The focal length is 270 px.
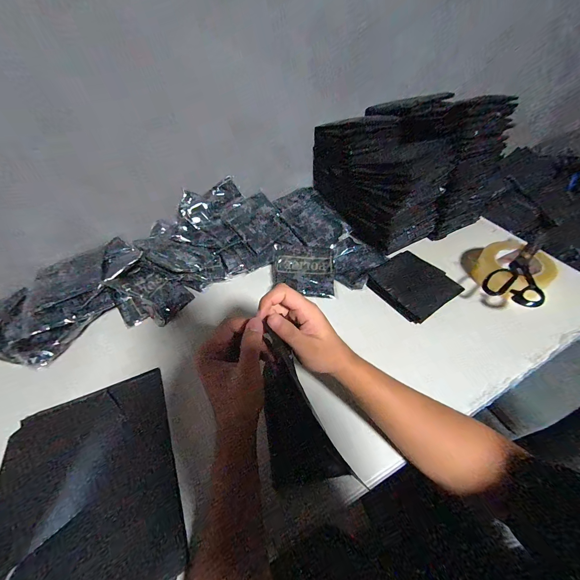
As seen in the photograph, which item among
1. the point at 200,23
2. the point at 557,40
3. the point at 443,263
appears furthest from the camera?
the point at 443,263

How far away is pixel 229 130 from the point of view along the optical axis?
0.575m

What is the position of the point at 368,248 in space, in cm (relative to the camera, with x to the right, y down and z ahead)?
(17.9, -9.4, 60.7)

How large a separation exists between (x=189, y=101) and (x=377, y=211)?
44.5 cm

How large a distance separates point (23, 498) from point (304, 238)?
60.0 cm

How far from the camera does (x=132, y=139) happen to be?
0.543 meters

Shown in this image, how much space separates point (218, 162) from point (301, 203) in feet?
0.696

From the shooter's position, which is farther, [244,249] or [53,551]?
[244,249]

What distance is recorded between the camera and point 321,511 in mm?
344

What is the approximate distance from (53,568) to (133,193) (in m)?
0.592

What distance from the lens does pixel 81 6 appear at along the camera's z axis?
426 mm

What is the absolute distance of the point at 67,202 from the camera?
512 mm

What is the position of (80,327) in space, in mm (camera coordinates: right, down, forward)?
(-372, 66, 473)

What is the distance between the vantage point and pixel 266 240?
59.5 centimetres

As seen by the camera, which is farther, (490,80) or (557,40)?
(490,80)

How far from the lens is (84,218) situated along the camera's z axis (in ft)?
1.762

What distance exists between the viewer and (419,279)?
0.540 m

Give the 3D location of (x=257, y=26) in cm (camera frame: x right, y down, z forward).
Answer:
(-5.8, -47.3, 47.8)

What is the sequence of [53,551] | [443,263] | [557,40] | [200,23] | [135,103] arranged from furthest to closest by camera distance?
[443,263] > [135,103] > [200,23] > [557,40] > [53,551]

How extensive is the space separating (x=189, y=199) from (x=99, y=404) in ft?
1.358

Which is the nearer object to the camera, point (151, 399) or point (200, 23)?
point (151, 399)

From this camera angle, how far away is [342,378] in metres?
0.332

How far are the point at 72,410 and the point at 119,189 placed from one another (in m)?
0.424
